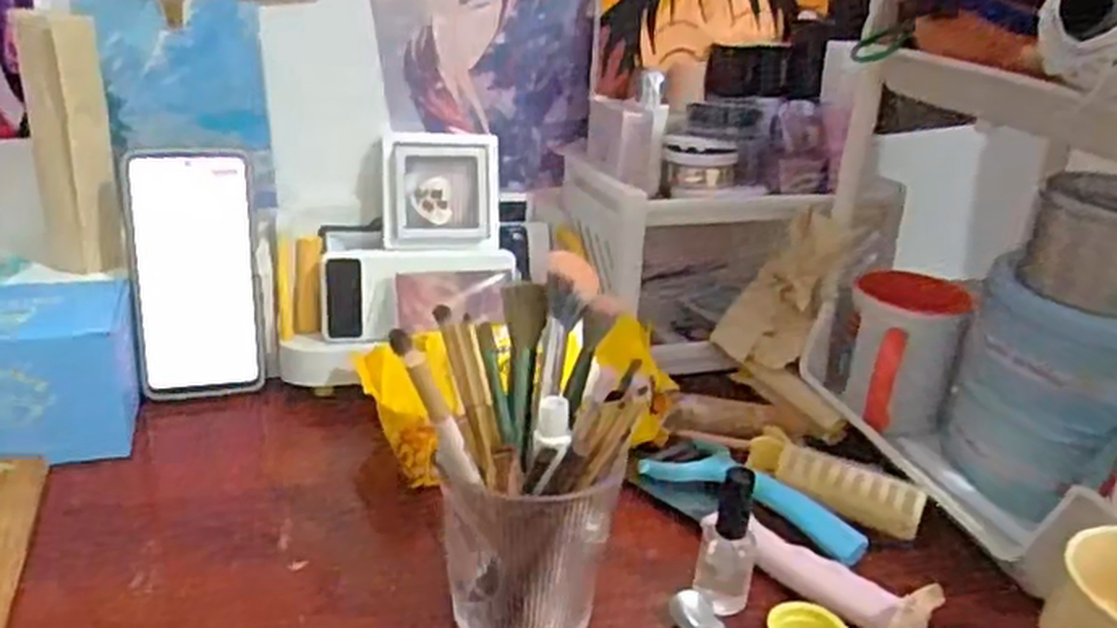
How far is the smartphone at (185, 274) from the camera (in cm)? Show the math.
Edges: (184, 150), (205, 396)
Real size across the view ≈ 16.7 cm
Size in the image = √((205 - 184)² + (396 - 150)²) = 247 px
Focal length ≈ 940 px
Depth = focal length × real size / size in the image = 940 × 16.7 / 247 = 63.6 cm
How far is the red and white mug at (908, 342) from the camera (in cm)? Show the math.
Edges: (907, 271), (907, 435)
Real size across the view ≈ 11.4 cm
Size in the image = 435 - 271 = 164 px
Depth = focal length × real size / size in the image = 940 × 11.4 / 164 = 65.3 cm
